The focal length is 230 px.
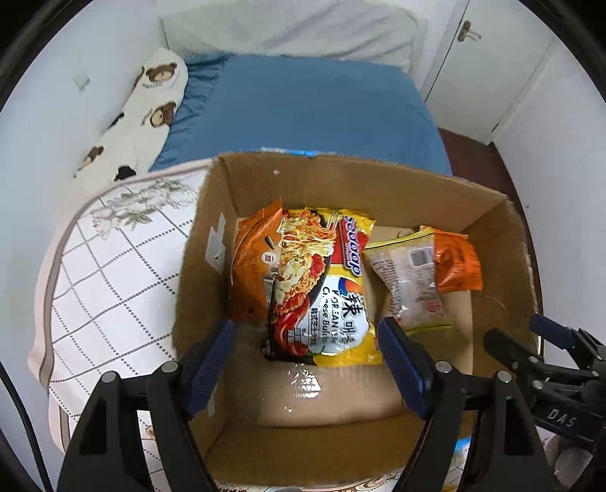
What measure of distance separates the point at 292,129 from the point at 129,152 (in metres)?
0.663

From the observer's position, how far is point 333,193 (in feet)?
0.753

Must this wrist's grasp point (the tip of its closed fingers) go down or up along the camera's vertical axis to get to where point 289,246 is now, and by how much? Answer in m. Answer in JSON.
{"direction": "up", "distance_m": 0.046}

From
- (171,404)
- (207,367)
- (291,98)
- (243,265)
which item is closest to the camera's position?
(171,404)

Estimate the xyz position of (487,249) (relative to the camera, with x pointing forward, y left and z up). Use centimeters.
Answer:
(24.2, -24.9, 1.0)

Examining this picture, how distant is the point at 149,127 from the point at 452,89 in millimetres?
2056

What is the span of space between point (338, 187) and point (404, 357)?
177mm

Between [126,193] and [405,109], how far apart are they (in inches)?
43.96

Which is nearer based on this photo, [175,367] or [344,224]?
[175,367]

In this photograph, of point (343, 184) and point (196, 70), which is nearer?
point (343, 184)

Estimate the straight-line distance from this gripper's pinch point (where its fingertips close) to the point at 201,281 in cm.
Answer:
9.2

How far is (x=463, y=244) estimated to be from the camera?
253 millimetres

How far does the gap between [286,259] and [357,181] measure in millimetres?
102

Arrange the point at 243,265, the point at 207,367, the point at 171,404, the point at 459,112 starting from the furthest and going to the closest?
1. the point at 459,112
2. the point at 243,265
3. the point at 207,367
4. the point at 171,404

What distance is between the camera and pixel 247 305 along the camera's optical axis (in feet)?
0.660

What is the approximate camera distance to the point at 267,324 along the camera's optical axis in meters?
0.217

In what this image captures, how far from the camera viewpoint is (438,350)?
0.231 m

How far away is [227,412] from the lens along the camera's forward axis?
0.202m

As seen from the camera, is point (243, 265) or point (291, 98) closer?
point (243, 265)

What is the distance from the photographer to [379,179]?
205mm

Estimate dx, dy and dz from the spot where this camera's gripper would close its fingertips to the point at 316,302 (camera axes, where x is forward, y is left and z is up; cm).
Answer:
(8.3, -1.2, -0.8)

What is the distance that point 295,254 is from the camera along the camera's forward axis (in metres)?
0.227

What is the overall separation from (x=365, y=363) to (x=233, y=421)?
0.158m

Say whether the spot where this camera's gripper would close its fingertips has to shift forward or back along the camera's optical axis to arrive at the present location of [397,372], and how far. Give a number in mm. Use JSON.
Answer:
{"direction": "back", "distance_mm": 49}

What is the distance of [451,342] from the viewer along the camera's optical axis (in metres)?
0.238

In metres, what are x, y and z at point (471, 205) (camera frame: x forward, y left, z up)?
(0.227, -0.207, 0.064)

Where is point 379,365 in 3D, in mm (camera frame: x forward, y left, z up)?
(236, -87, -124)
